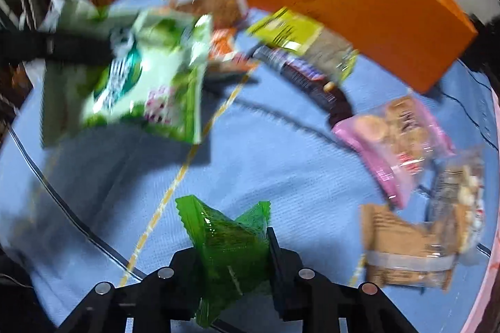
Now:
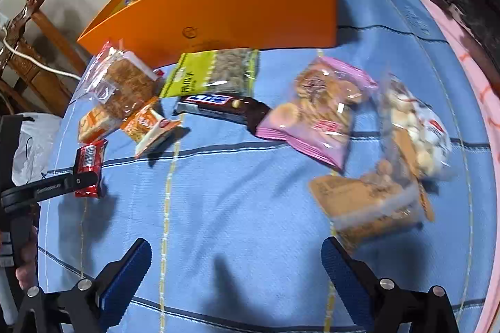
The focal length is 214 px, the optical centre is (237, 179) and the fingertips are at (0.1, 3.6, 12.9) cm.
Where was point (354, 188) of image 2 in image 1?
[412, 233]
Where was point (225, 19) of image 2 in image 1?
[353, 7]
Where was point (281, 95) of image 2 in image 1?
[370, 107]
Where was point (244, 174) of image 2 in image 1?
[303, 161]
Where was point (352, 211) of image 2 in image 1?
[400, 254]
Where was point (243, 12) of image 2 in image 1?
[374, 14]
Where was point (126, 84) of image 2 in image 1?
out of view
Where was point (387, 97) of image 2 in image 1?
[462, 170]
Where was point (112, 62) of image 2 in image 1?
out of view
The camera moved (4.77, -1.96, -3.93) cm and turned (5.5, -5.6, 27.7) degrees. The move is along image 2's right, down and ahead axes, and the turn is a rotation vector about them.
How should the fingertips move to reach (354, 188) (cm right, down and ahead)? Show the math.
In image 1: (412, 233)
Lens distortion: too large to triangulate
Estimated depth ≈ 12.9 cm
Right of the camera ≈ 7.9 cm
Down from the camera ≈ 0.6 cm
From the fingertips = (right, down, depth) - fingertips = (7.9, 0.6, 12.9) - (0.1, 3.6, 12.9) = (7.8, -3.0, 0.0) cm
Would closing now pinch that exact spot? no
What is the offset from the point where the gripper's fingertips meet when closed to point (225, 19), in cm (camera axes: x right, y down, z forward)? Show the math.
In image 1: (353, 7)
Lens distortion: too large to triangulate
Estimated depth ≈ 17.8 cm
Right of the camera ≈ -1.2 cm
Down from the camera ≈ -16.9 cm
From the fingertips = (right, down, depth) - fingertips = (-1.2, -16.9, 17.8) - (0.1, 3.6, 12.9) = (-1.3, -20.5, 4.9) cm
Would closing now pinch that exact spot? no
